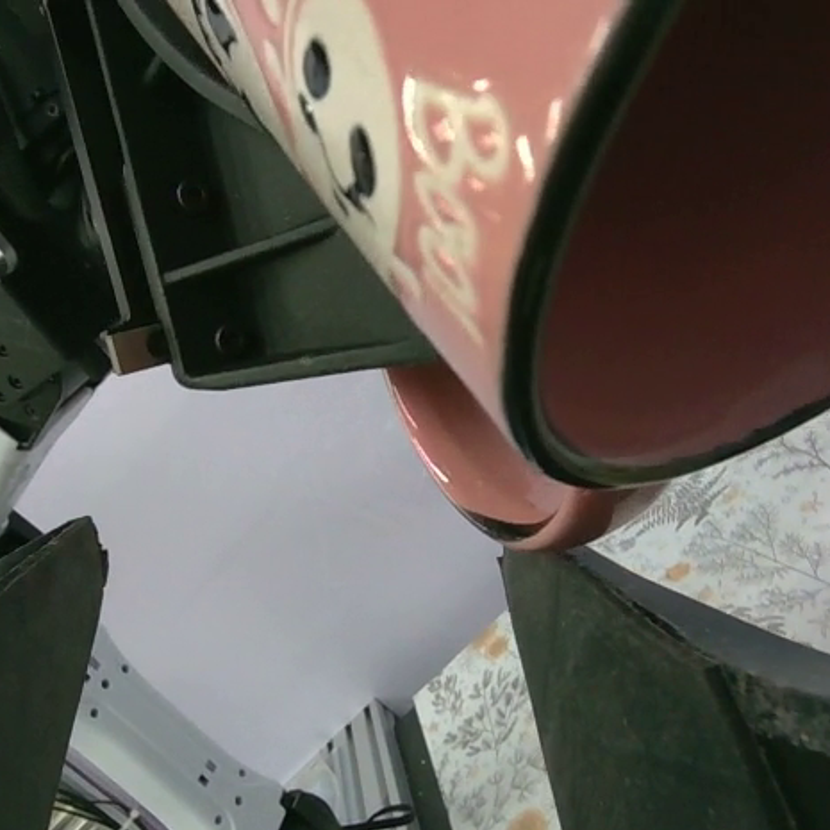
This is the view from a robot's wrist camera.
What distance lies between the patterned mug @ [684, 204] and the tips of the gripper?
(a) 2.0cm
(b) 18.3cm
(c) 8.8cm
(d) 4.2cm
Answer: (c)
